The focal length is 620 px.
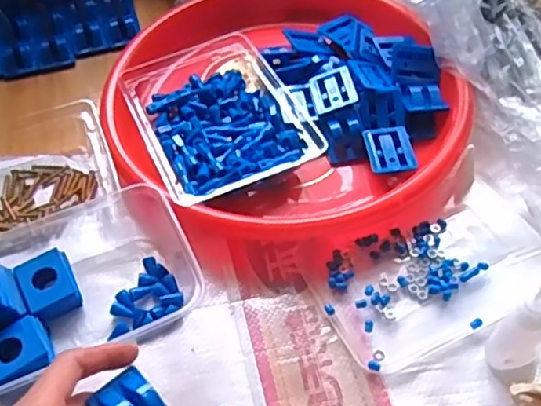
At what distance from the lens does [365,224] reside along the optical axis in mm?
456

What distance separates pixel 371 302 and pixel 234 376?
10.3 cm

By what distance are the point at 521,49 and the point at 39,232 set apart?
0.425 metres

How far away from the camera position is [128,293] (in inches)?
16.95

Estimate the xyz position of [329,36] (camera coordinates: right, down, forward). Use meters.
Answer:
(0.056, -0.158, 0.584)

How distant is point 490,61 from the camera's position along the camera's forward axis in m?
0.514

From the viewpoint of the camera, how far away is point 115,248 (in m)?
0.463

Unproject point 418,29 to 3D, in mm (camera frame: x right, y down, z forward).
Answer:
(135, -158, 562)

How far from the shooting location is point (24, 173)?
0.512 metres

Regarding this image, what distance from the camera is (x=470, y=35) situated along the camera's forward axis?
478 millimetres

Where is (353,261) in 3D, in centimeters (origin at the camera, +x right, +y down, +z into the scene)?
(5.9, 4.1, 44.2)

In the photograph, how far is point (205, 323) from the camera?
425mm

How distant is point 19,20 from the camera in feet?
2.079

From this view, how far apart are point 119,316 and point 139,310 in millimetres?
14

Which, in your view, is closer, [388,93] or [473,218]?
[473,218]

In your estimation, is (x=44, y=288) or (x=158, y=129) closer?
(x=44, y=288)

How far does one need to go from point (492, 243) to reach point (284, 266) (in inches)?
5.95

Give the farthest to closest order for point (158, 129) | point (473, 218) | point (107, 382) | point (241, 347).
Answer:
1. point (158, 129)
2. point (473, 218)
3. point (241, 347)
4. point (107, 382)

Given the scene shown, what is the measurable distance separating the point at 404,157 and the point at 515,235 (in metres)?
0.099

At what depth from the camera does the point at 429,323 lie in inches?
16.32

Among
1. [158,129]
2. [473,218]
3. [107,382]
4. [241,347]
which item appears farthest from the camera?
[158,129]

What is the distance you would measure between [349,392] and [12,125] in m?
0.372
